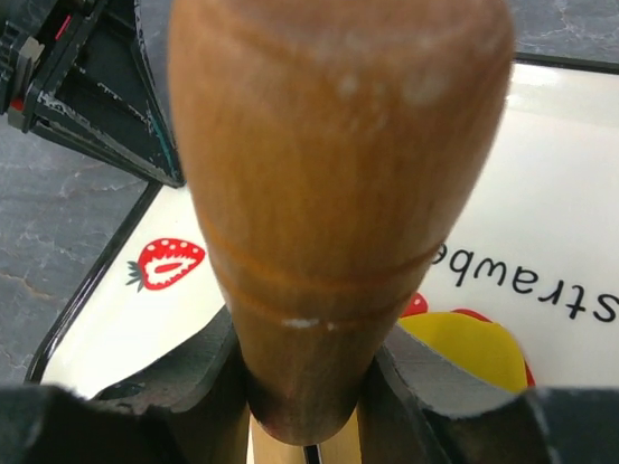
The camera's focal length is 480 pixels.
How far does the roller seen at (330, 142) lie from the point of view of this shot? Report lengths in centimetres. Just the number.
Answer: 4.6
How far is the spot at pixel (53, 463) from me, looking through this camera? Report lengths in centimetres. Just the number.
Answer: 3.7
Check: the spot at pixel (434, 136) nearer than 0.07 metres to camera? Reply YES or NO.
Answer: YES
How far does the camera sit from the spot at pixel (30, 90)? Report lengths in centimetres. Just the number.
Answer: 21.6
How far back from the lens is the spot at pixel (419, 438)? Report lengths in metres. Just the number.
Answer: 0.061
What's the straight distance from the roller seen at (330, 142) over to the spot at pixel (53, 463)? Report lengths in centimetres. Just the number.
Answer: 3.6
